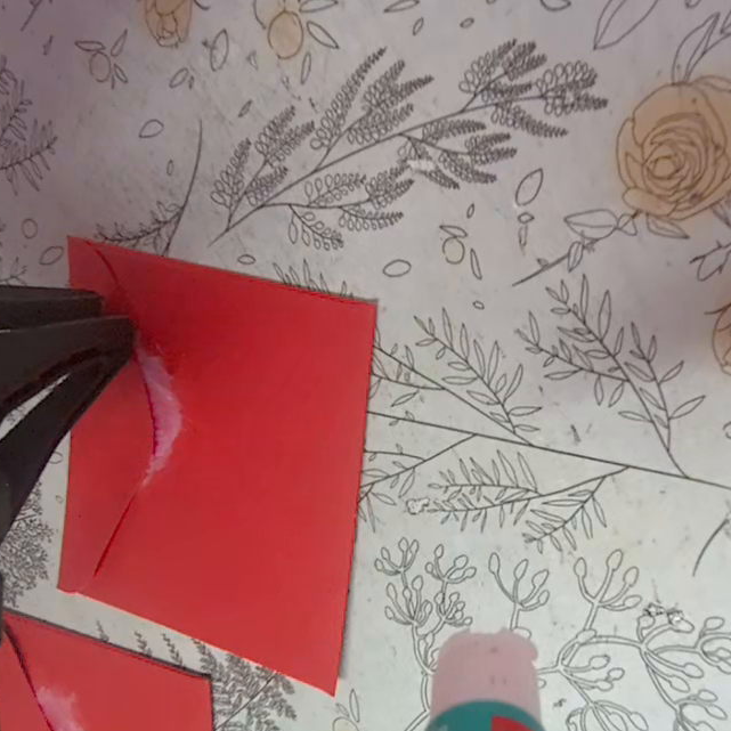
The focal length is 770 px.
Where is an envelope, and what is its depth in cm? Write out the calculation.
Pixel: (216, 447)
Opposite edges: (187, 634), (224, 270)
Span in pixels = sqrt((224 - 187)**2 + (634 - 270)**2) = 366 px
Actual span ~ 10.7 cm
Distance from the camera = focal length * actual span / span in pixels = 770 * 10.7 / 366 = 22.5 cm
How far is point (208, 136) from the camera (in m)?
0.202
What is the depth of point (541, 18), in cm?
16.8
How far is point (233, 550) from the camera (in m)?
0.231
